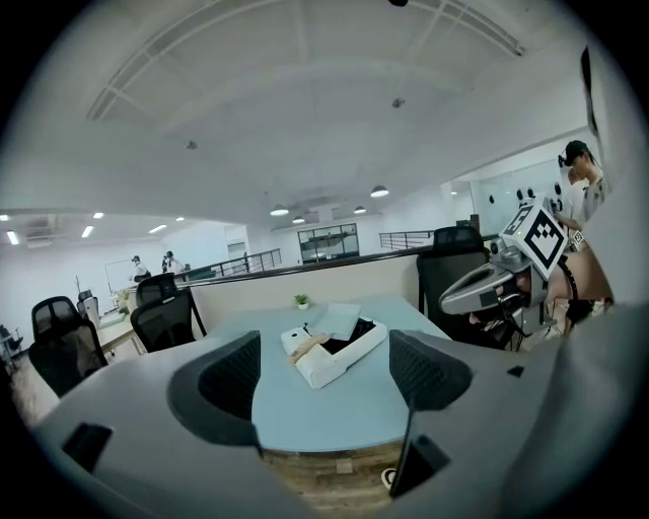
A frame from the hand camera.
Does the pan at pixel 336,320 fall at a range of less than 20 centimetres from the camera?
nope

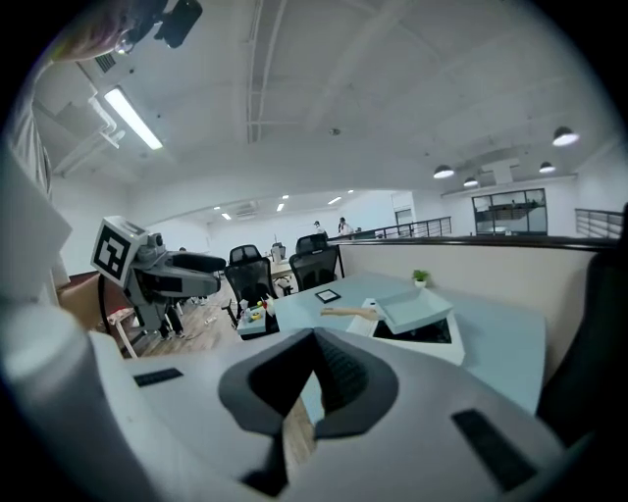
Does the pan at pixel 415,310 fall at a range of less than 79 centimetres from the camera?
yep

